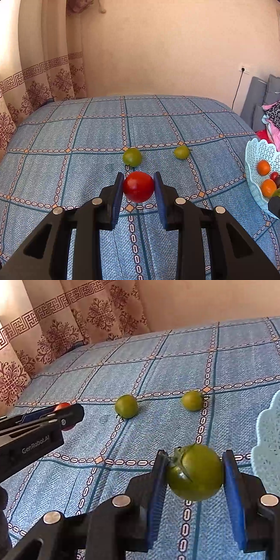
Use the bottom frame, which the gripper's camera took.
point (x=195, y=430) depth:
287 millimeters
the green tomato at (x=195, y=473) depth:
104 millimeters
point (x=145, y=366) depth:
454 millimeters
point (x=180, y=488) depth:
108 millimeters
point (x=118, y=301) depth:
1112 millimeters
